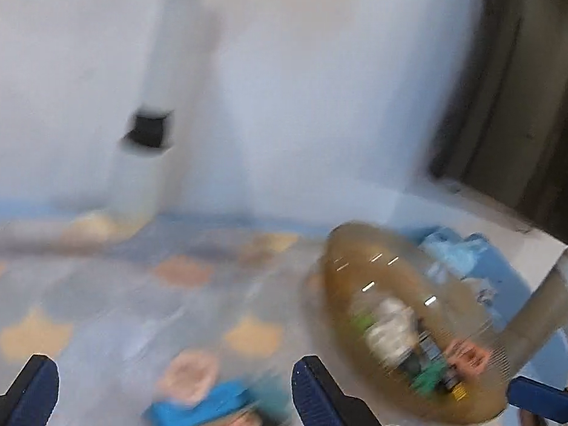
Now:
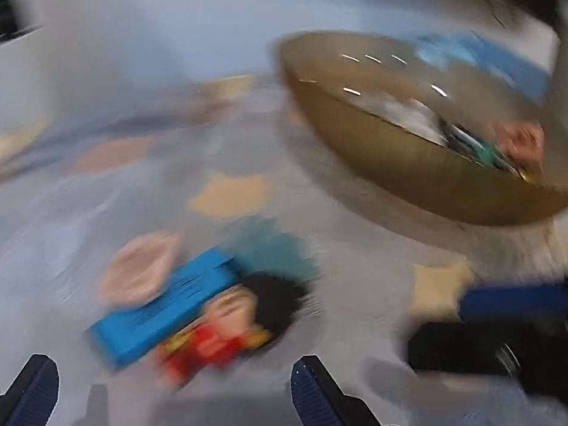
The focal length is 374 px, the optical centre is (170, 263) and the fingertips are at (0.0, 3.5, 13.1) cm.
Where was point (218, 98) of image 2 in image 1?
[268, 248]
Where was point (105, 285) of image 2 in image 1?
[168, 385]
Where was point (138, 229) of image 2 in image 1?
[189, 343]
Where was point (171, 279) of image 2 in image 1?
[208, 395]
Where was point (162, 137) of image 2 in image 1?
[220, 269]
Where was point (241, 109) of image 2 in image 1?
[280, 264]
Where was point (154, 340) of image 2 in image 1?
out of view
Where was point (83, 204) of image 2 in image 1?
[158, 309]
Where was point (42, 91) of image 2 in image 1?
[153, 198]
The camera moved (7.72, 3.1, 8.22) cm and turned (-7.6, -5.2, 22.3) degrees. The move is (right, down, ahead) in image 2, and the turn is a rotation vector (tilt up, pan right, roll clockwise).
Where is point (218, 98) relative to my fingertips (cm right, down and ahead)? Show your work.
Match in image 1: (268, 248)
Lens distortion: large, but it has little effect on this depth
Without the rotation = (268, 248) rotated by (7.6, 5.2, -22.3) degrees = (283, 153)
Disparity in x = 283 − 218 = 65 px
Pixels from centre = 283 − 170 = 113 px
Depth = (focal length × move right − pixels from centre × move ahead) ÷ disparity = (374 × 7.72 − 113 × 8.22) ÷ 65 = (2887.28 − 928.86) ÷ 65 = 1958.42 ÷ 65 = 30.1 cm
Right of the camera ≈ 4.1 cm
Down from the camera ≈ -14.3 cm
Offset = (right, down, depth) − fingertips = (4.1, -14.3, 30.1) − (0.0, 3.5, 13.1) = (4.1, -17.8, 17.0) cm
If I closed now, would that point be between the fingertips? no
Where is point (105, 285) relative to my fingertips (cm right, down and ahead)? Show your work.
Match in image 1: (168, 385)
Lens distortion: small
Without the rotation = (168, 385) rotated by (7.6, 5.2, -22.3) degrees = (237, 320)
Disparity in x = 237 − 105 = 132 px
Pixels from centre = 237 − 170 = 67 px
Depth = (focal length × move right − pixels from centre × move ahead) ÷ disparity = (374 × 7.72 − 67 × 8.22) ÷ 132 = (2887.28 − 550.74) ÷ 132 = 2336.54 ÷ 132 = 17.7 cm
Right of the camera = (x − centre x) × depth ÷ focal length = (105 − 170) × 17.7 ÷ 374 = -3.1 cm
Down from the camera = (y − centre y) × depth ÷ focal length = (285 − 263) × 17.7 ÷ 374 = 1.0 cm
Offset = (right, down, depth) − fingertips = (-3.1, 1.0, 17.7) − (0.0, 3.5, 13.1) = (-3.1, -2.5, 4.6) cm
If I closed now, would that point be between the fingertips? no
